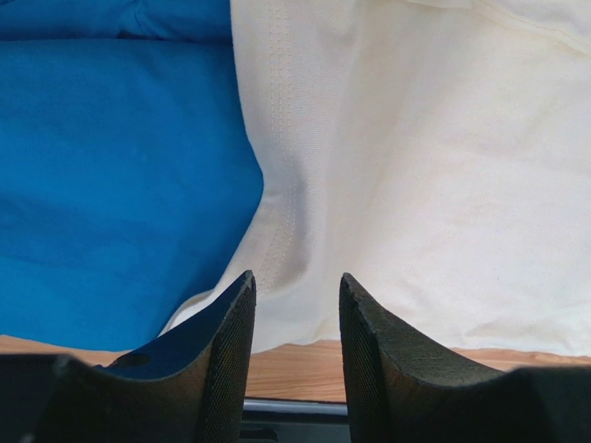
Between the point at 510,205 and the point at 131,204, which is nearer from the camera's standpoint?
the point at 131,204

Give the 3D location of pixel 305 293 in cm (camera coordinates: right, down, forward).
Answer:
(0.5, 3.9, 22.3)

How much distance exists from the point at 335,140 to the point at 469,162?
81mm

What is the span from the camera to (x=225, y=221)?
203mm

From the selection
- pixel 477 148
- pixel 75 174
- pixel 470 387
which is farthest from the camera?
pixel 477 148

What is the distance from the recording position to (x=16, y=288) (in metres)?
0.20

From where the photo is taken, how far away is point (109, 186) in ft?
0.62

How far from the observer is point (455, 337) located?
31.8 cm

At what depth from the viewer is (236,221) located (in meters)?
0.20

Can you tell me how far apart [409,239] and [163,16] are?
183 millimetres

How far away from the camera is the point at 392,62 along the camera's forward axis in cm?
20.2

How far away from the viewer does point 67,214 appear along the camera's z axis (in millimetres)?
194

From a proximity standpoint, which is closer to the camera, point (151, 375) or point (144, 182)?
point (151, 375)

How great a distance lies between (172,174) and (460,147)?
0.510 feet

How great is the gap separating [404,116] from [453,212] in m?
0.07

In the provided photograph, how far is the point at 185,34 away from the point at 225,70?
0.02 m

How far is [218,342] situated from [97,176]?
0.428ft

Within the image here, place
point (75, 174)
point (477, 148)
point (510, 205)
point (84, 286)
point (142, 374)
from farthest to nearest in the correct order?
point (510, 205), point (477, 148), point (84, 286), point (75, 174), point (142, 374)

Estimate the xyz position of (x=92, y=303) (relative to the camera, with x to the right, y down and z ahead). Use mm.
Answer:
(-103, 42, 209)

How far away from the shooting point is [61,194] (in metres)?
0.19

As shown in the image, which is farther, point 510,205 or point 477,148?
point 510,205

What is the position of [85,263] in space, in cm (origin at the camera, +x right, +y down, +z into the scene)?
(-10.3, 2.0, 20.2)

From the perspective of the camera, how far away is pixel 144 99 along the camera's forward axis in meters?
0.17
